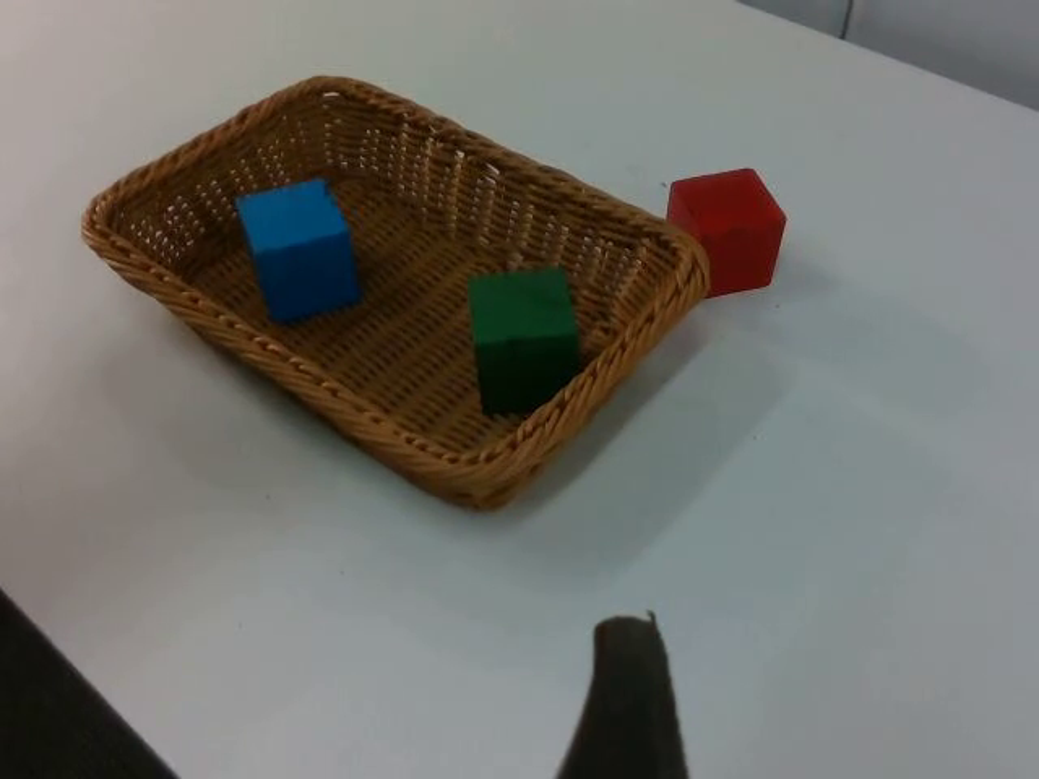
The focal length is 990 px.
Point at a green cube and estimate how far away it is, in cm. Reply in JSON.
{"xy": [523, 336], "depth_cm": 45.5}
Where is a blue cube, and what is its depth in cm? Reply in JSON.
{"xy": [296, 247], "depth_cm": 50.7}
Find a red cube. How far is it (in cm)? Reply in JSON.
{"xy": [729, 228], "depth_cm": 52.7}
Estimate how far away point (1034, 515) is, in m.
0.462
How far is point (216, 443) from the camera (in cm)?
49.5
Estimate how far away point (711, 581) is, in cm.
43.9
